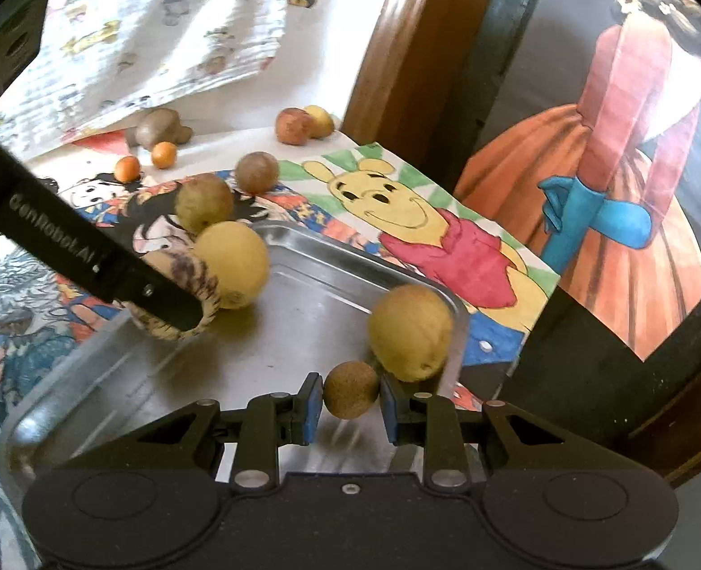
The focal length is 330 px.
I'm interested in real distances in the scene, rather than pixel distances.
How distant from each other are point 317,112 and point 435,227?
0.287 metres

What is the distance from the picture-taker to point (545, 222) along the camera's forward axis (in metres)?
0.588

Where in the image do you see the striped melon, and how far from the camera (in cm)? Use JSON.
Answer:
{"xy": [193, 278], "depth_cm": 15.2}

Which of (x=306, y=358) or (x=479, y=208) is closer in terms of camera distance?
(x=306, y=358)

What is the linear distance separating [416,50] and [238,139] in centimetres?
32.5

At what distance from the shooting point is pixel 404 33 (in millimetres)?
421

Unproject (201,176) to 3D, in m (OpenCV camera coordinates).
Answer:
(-0.122, -0.090, 0.248)

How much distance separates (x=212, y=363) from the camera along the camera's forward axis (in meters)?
0.182

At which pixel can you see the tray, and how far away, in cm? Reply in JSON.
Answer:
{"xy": [123, 373], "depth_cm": 15.7}

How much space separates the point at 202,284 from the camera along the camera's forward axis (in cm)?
15.8

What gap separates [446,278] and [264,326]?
18.9cm

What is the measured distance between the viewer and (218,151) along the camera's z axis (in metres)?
0.411

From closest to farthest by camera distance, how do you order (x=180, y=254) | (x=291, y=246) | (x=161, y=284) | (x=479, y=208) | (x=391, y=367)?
(x=161, y=284), (x=180, y=254), (x=391, y=367), (x=291, y=246), (x=479, y=208)

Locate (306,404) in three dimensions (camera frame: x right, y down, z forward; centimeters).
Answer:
(-1.5, 4.0, 10.8)

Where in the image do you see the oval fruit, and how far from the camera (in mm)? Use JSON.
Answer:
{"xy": [409, 332], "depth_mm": 177}

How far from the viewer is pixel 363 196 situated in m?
0.417

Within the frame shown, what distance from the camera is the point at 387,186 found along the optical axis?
17.98 inches

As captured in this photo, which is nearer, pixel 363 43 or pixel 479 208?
pixel 363 43

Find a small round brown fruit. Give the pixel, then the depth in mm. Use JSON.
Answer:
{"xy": [350, 389], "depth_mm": 139}

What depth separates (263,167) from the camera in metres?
0.328

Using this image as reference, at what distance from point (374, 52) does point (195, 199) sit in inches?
16.80
